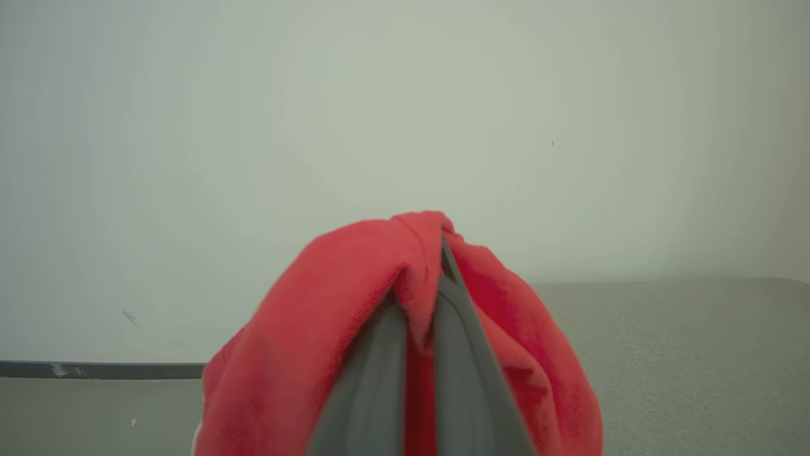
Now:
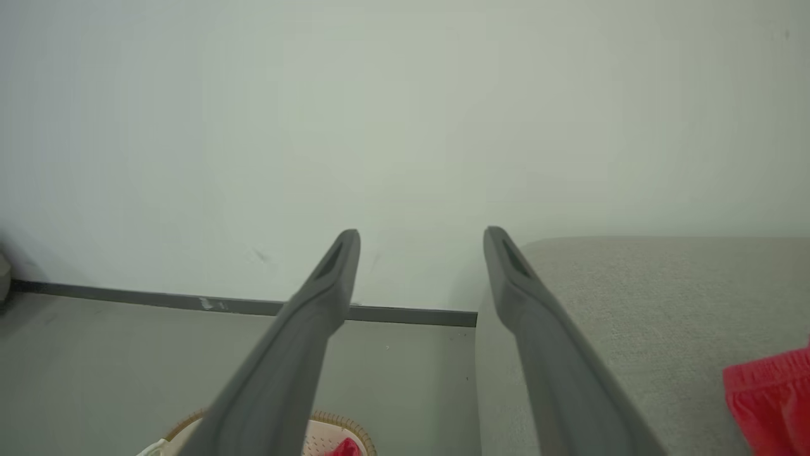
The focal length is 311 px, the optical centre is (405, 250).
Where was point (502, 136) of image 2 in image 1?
[363, 202]
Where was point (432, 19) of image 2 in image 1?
[300, 110]
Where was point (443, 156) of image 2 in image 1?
[316, 215]
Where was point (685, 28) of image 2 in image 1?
[485, 136]
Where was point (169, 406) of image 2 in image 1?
out of view
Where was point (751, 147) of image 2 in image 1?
[543, 218]
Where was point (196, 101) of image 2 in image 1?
[73, 151]
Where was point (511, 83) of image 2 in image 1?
[366, 163]
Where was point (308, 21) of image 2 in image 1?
[191, 97]
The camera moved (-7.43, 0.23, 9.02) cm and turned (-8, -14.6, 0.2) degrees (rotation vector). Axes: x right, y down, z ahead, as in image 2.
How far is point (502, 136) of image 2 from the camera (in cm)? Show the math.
Same point in image 1: (363, 202)
Lens distortion: small
Without the rotation = (363, 202) rotated by (8, 14.6, -0.2) degrees = (442, 156)
Disparity in x = 442 - 502 = -60 px
Pixels from centre = 442 - 405 = 37 px
Depth = (focal length * move right - pixels from centre * move ahead) / disparity = (311 * (-7.43) - 37 * 9.02) / (-60) = (-2310.73 - 333.74) / (-60) = -2644.47 / (-60) = 44.1 cm
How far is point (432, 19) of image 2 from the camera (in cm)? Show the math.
Same point in image 1: (300, 110)
Lens distortion: small
Without the rotation = (300, 110) rotated by (8, 14.6, -0.2) degrees = (378, 63)
Disparity in x = 378 - 432 = -54 px
Pixels from centre = 378 - 405 = -27 px
Depth = (focal length * move right - pixels from centre * move ahead) / disparity = (311 * (-7.43) - (-27) * 9.02) / (-54) = (-2310.73 - (-243.54)) / (-54) = -2067.19 / (-54) = 38.3 cm
